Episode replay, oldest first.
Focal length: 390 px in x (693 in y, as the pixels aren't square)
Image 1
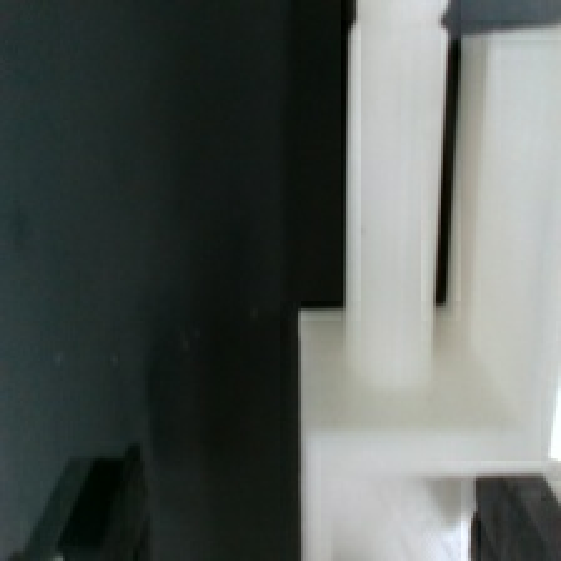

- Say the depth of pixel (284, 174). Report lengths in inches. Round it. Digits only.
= 3
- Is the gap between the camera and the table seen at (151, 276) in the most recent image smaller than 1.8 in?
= no
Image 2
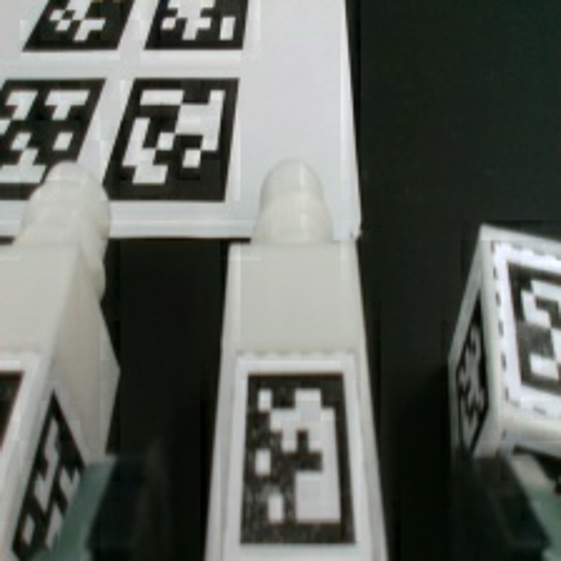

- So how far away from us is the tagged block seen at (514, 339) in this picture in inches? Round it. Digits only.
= 3
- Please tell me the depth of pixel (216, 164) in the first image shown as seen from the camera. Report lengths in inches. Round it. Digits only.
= 3
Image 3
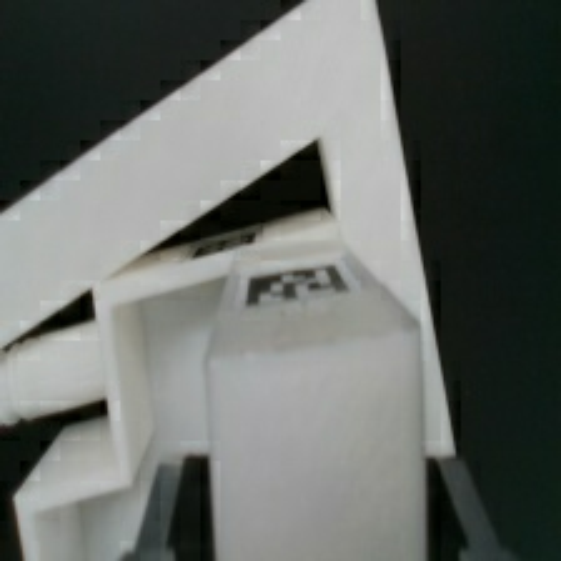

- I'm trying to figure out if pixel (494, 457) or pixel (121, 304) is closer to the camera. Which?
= pixel (121, 304)
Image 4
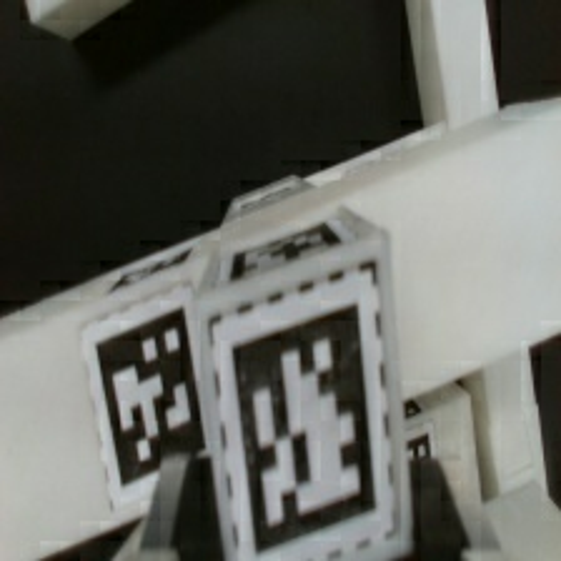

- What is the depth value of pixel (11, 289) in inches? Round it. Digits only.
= 8
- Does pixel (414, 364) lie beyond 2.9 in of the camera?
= yes
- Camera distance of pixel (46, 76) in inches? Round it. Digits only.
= 7
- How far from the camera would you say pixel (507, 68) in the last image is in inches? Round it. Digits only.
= 7
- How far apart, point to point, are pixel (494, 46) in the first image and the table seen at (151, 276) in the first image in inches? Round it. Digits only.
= 3
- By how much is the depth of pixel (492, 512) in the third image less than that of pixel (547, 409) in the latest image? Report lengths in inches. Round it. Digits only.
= 2
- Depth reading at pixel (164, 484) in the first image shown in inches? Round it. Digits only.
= 4
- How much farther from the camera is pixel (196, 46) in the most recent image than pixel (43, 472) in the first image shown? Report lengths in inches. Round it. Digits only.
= 4
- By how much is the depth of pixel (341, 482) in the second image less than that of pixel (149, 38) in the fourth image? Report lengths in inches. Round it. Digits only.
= 5
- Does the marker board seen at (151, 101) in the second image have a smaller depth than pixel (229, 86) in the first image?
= no
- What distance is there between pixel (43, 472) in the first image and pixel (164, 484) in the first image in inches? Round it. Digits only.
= 1
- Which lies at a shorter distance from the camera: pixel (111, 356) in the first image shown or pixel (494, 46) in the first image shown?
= pixel (494, 46) in the first image shown
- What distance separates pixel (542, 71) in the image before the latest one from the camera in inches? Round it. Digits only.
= 5
